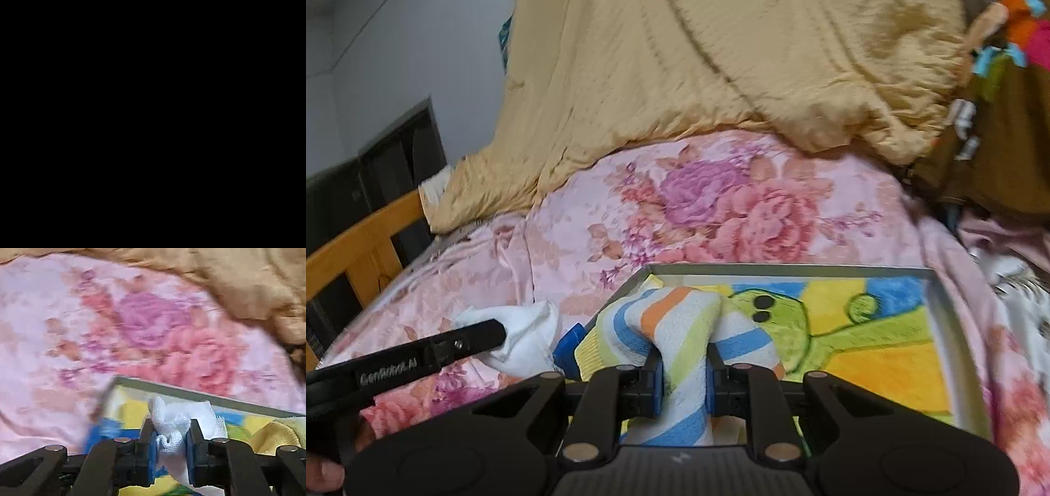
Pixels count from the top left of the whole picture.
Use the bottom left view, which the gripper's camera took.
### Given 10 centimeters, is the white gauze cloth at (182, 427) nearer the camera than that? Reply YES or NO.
NO.

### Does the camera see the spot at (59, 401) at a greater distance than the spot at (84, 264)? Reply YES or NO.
NO.

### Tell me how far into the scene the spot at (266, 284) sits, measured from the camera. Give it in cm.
~55.1 centimeters.

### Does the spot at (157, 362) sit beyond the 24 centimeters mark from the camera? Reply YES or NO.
YES.

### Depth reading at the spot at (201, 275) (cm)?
~60.6 centimeters.

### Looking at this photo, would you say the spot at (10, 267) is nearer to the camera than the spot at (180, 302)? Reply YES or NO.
YES.

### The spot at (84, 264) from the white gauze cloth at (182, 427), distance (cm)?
~47.5 centimeters.

